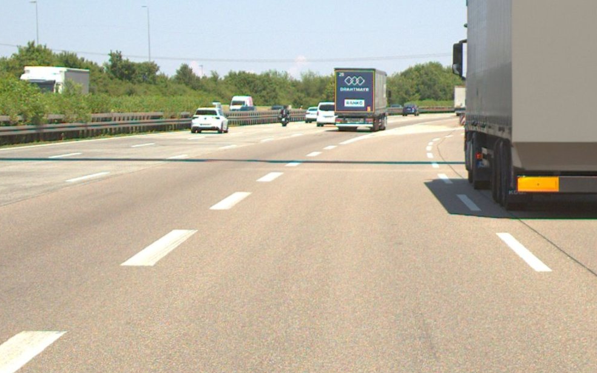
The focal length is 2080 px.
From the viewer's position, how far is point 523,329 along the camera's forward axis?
574 inches

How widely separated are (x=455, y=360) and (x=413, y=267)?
7.57 metres

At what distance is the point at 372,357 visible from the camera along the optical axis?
42.6ft

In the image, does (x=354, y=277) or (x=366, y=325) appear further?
(x=354, y=277)

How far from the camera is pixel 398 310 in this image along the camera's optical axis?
1598cm

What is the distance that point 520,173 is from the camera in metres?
32.2

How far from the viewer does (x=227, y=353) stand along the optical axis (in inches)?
514

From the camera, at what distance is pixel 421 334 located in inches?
566

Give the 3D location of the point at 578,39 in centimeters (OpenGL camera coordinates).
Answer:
(375, 195, -2770)

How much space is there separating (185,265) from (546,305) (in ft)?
16.2

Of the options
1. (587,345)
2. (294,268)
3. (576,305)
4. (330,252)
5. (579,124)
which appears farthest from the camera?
(579,124)

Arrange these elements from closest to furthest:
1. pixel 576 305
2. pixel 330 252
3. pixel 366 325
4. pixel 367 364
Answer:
pixel 367 364 → pixel 366 325 → pixel 576 305 → pixel 330 252

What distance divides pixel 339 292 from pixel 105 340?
3985 millimetres

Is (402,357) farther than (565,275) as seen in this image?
No

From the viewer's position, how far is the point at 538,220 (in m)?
28.1

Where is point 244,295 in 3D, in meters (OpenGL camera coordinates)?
(-0.44, -0.89, -17.19)

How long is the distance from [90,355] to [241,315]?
2.74m

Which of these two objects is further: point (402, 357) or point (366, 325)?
point (366, 325)

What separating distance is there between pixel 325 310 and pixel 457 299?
1.40m

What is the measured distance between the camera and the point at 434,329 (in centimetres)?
1453

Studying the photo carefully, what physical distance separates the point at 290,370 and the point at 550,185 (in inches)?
632

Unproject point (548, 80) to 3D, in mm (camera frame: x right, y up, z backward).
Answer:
(3323, 1391, -27496)

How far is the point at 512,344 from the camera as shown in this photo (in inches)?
538
